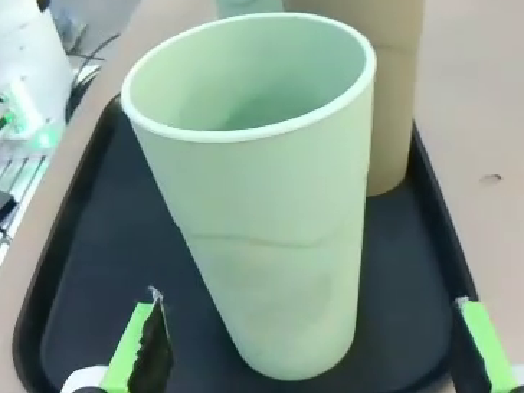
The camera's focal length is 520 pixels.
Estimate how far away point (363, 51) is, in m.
0.18
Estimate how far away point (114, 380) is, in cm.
10.9
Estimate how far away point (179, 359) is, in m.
0.26
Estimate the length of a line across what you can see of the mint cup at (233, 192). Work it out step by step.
True size ≈ 7.3 cm
Opposite edges: (158, 188), (362, 201)
Size in pixels = sqrt((362 - 158)^2 + (201 - 188)^2) = 204 px
